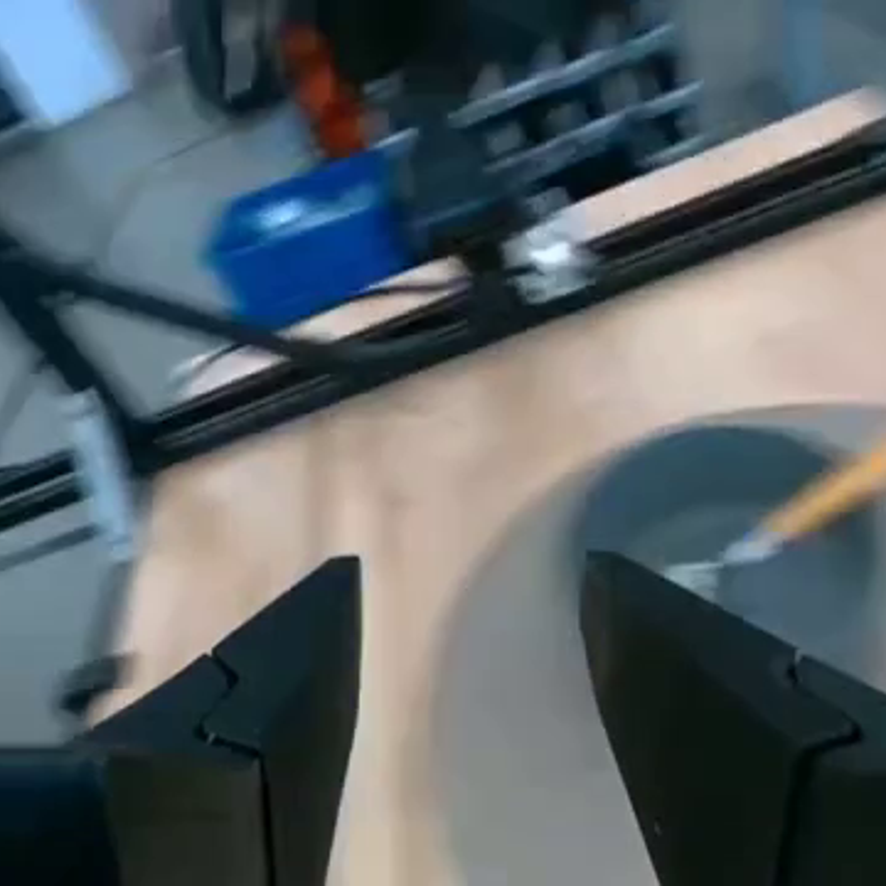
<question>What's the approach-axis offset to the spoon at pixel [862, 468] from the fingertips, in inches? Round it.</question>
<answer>About 10 in</answer>
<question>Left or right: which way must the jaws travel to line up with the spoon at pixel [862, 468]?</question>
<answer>Right</answer>
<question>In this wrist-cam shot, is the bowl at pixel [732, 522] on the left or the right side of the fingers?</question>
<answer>Right</answer>
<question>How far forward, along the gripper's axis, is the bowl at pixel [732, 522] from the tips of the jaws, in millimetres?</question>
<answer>About 324 mm</answer>
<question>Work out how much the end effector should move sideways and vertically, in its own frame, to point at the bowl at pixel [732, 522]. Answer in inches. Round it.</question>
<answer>7 in to the right; 6 in down</answer>
